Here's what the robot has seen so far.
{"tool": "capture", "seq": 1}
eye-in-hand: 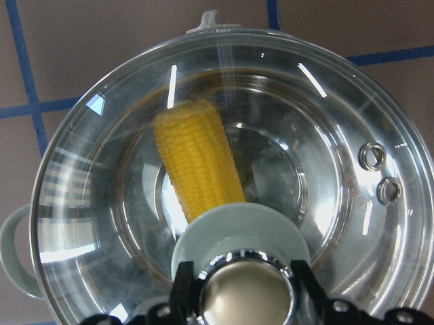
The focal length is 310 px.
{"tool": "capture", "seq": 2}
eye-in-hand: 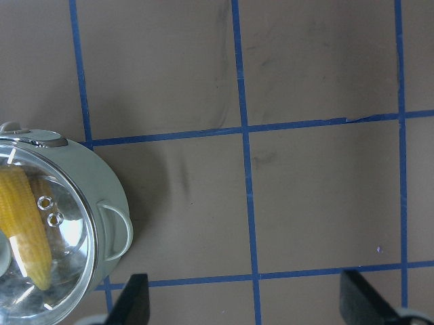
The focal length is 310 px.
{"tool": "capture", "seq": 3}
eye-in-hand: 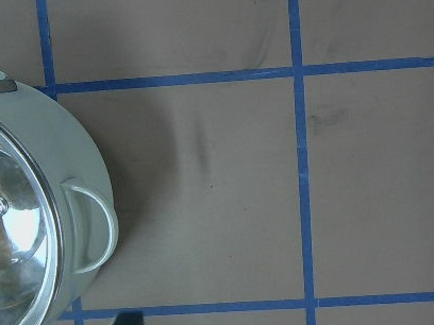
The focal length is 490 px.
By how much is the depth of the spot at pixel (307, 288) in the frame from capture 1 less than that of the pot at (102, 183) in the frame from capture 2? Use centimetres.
26.6 cm
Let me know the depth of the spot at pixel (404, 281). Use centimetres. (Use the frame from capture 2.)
~50.1 cm
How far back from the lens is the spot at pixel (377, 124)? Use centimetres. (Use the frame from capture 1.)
~18.6 cm
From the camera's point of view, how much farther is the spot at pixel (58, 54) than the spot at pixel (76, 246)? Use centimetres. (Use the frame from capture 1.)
~9.5 cm
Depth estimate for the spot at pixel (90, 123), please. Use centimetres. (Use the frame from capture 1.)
~18.1 cm
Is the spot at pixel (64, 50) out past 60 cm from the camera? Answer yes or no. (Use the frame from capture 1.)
no
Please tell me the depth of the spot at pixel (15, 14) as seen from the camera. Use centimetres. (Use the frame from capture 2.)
~46.8 cm
